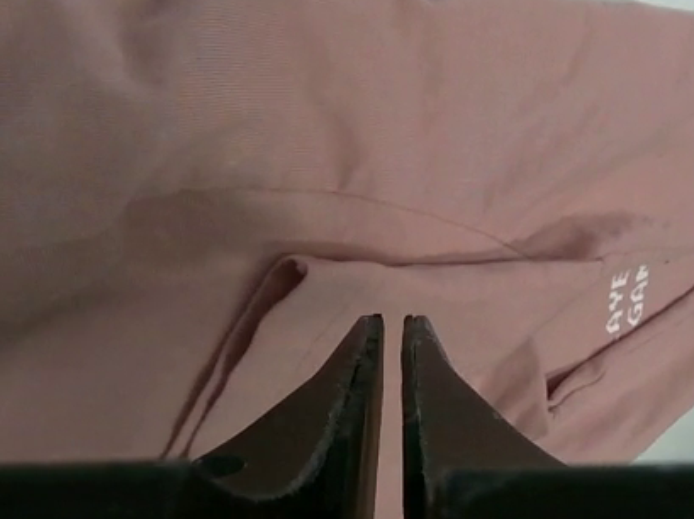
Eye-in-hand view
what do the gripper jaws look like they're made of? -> They look like dark, rigid plastic or metal.
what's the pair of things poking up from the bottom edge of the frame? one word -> Gripper
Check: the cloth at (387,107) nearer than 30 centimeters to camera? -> Yes
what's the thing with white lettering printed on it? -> It's a piece of pinkish fabric, probably a garment.
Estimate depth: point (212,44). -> Roughly 14.7 centimeters
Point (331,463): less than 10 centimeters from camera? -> Yes
